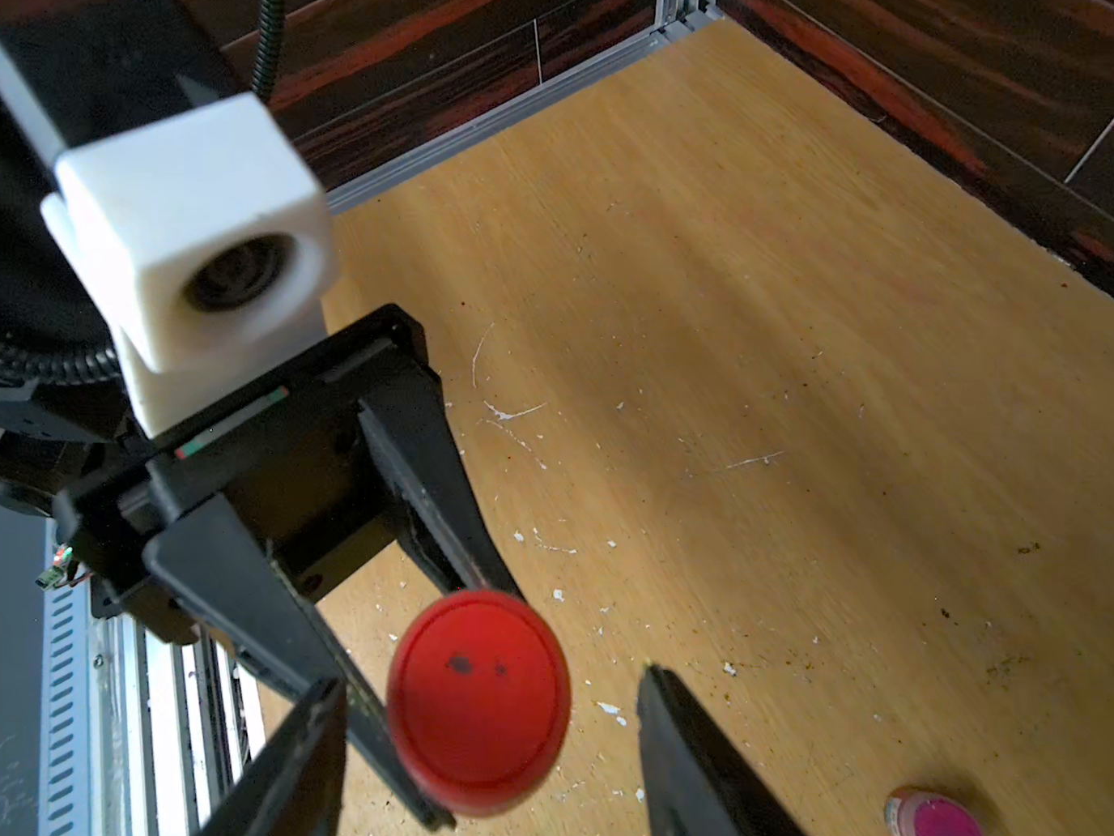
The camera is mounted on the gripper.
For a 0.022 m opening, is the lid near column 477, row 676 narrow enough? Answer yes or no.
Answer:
No.
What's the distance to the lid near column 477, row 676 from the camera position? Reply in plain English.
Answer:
The estimated depth of the lid near column 477, row 676 from the camera is 0.098 m.
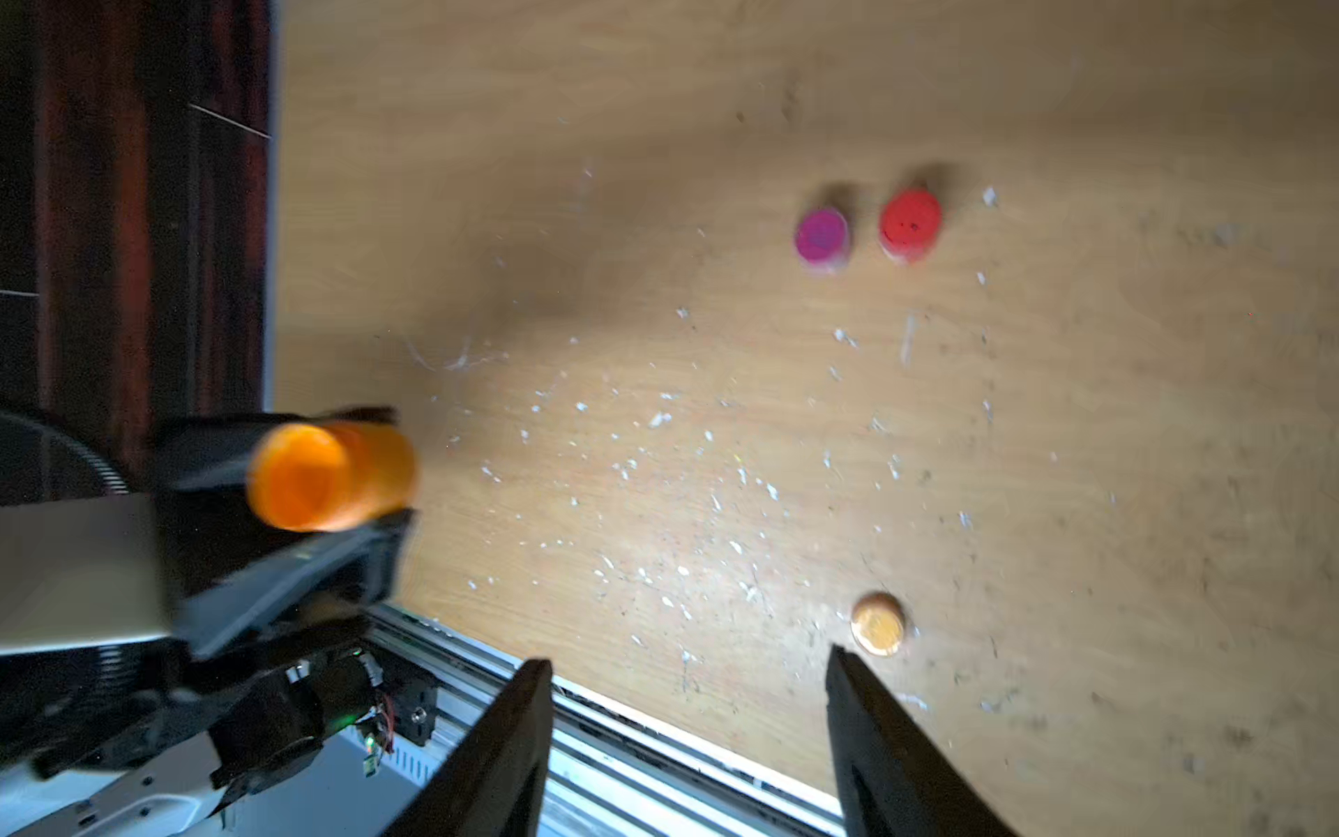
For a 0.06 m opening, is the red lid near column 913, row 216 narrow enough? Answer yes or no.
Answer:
Yes.
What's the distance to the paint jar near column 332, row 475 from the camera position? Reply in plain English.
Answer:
The estimated depth of the paint jar near column 332, row 475 from the camera is 0.140 m.
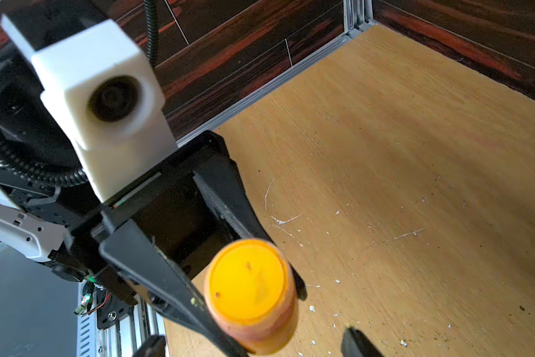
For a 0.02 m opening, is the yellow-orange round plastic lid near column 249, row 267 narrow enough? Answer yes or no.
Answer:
No.
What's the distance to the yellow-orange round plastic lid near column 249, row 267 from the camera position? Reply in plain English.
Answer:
The estimated depth of the yellow-orange round plastic lid near column 249, row 267 from the camera is 0.107 m.
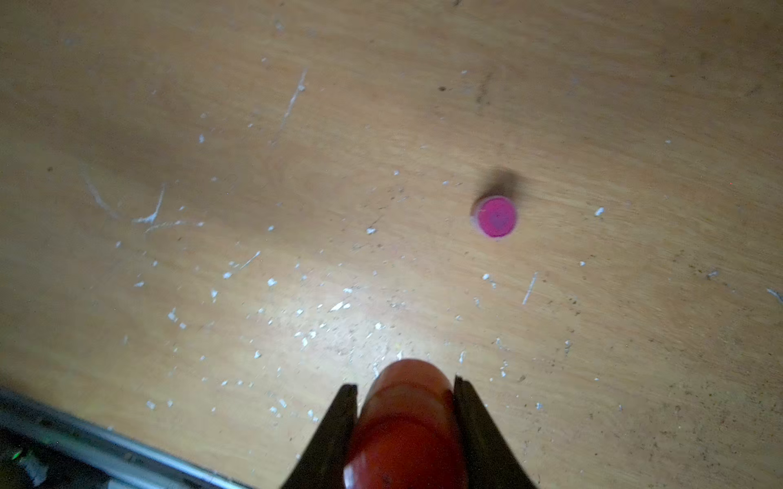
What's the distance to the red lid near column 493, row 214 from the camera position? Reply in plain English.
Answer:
The estimated depth of the red lid near column 493, row 214 from the camera is 0.217 m.
